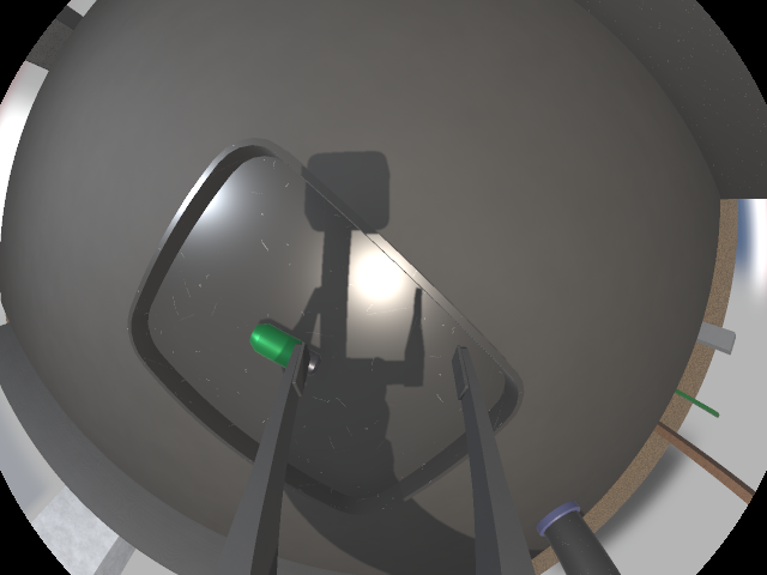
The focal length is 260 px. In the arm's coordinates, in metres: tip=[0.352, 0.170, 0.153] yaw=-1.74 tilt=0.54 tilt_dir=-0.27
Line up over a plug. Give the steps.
Plug: at (279, 346)
Spot straight below the gripper: (375, 305)
Offset right in the image: about -0.069 m
Offset up in the image: about -0.026 m
Image right, in the arm's axes = (cos(yaw), sin(yaw)) = (cos(-1.74), sin(-1.74)) = (-0.168, -0.986)
Image up, in the arm's axes = (-sin(yaw), cos(yaw)) = (0.986, -0.168)
Move = offset right * image right + offset up * image up = -0.069 * (-0.168, -0.986) + (-0.026) * (0.986, -0.168) = (-0.014, 0.072) m
New position = tip + move = (0.352, 0.170) + (-0.014, 0.072) = (0.338, 0.242) m
Length of the move = sqrt((-0.014)^2 + 0.072^2) = 0.073 m
Lined up before the move (within 0.02 m)? 0.073 >= 0.02, so no
